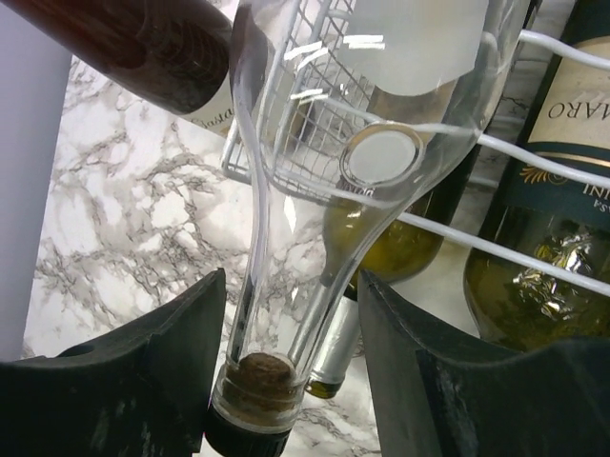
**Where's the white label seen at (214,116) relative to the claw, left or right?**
left

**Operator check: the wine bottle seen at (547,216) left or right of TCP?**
right

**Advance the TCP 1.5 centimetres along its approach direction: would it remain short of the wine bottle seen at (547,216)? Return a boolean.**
true

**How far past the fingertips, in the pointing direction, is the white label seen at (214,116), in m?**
0.145

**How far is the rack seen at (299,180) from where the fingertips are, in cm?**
5.1

